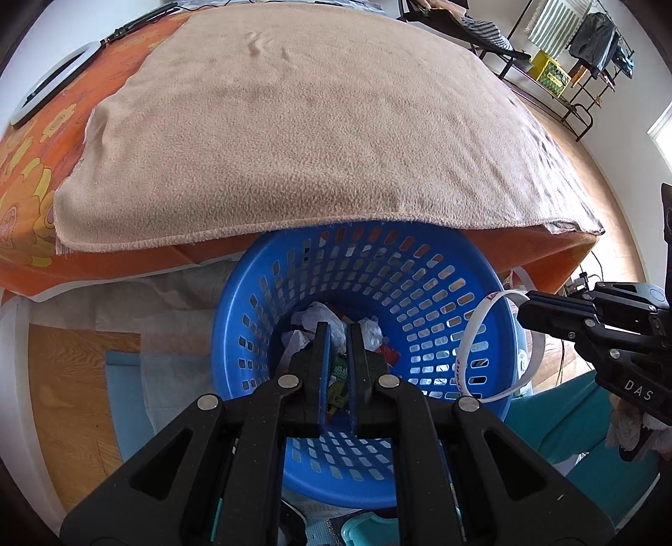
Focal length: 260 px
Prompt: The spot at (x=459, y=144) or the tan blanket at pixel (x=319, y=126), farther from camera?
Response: spot at (x=459, y=144)

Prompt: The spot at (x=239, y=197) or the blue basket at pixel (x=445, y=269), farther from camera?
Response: blue basket at pixel (x=445, y=269)

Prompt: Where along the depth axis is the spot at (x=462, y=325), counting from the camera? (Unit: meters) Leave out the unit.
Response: 0.255

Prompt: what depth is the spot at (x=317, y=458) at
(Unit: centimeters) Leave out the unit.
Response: 18.1

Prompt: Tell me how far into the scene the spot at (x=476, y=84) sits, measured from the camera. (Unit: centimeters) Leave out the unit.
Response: 29.8

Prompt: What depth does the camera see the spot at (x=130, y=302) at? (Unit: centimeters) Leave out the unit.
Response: 35.1

